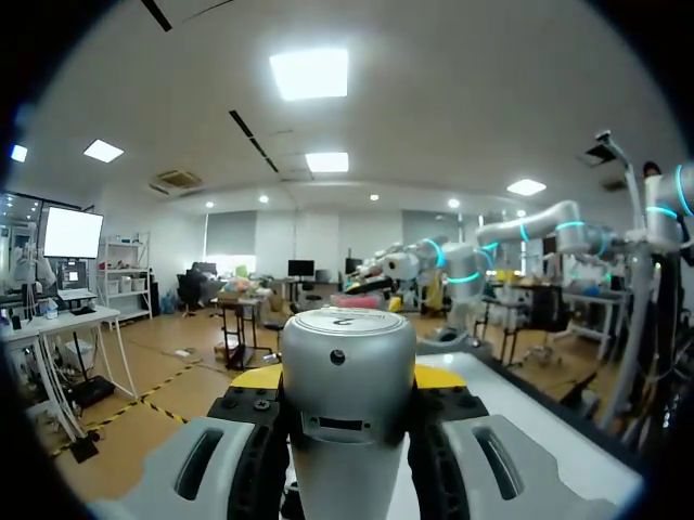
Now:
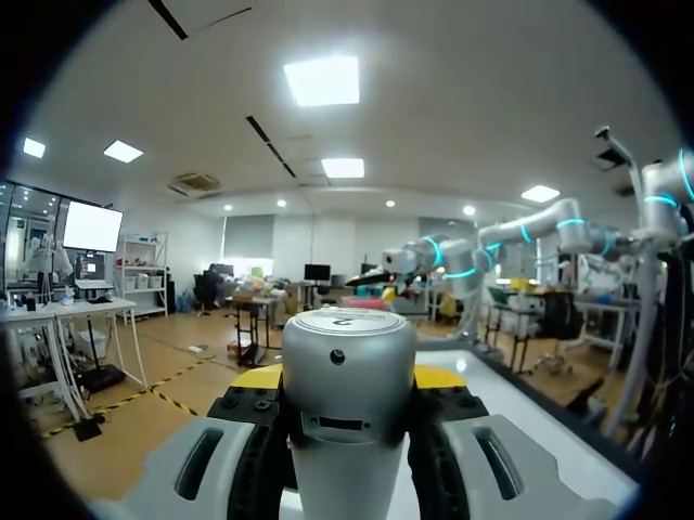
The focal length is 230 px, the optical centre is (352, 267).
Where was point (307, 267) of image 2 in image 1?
[290, 262]
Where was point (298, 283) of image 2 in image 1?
[282, 279]
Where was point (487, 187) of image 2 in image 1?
[472, 181]
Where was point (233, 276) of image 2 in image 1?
[216, 275]
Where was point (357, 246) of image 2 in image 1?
[340, 240]
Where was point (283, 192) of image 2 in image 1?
[265, 187]
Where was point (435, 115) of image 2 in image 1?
[423, 109]
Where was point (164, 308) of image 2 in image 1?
[148, 311]
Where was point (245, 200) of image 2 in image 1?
[227, 197]
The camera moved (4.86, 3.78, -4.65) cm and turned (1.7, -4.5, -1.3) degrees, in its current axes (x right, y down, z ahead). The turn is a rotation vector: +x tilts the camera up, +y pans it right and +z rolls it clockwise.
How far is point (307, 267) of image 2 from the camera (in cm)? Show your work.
In image 1: (290, 262)
Lens distortion: small
Corrected for the turn = (290, 262) rotated by (-1.7, 4.5, 1.3) degrees = (309, 268)
Parallax in x = 309 - 307 = 2 px, too small to triangulate
Depth ≈ 469.4 cm
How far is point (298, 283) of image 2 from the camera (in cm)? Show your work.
In image 1: (282, 279)
Lens distortion: small
Corrected for the turn = (282, 279) rotated by (-1.7, 4.5, 1.3) degrees = (301, 284)
Parallax in x = 301 - 298 = 3 px, too small to triangulate
Depth ≈ 465.3 cm
